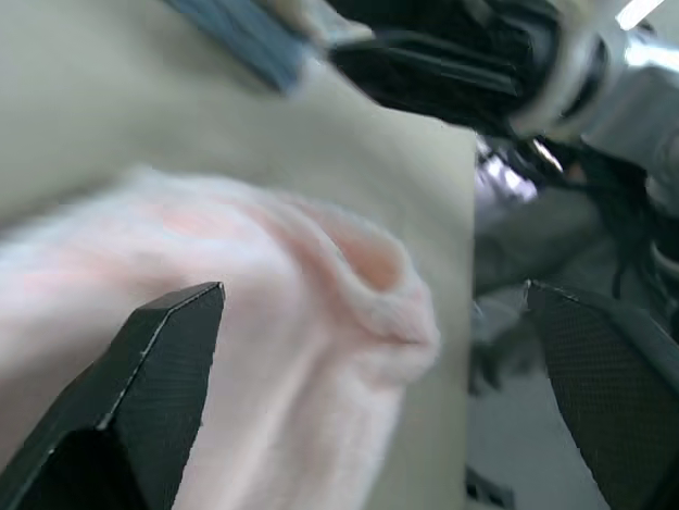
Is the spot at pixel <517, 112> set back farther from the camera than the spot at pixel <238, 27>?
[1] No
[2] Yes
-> [1] No
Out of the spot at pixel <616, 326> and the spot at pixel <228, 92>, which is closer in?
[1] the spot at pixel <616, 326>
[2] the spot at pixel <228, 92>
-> [1] the spot at pixel <616, 326>
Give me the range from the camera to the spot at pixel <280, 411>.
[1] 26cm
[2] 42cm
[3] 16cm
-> [3] 16cm
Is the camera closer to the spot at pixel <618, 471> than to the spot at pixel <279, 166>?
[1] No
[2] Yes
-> [2] Yes
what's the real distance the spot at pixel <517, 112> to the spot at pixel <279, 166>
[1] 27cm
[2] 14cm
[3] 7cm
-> [2] 14cm
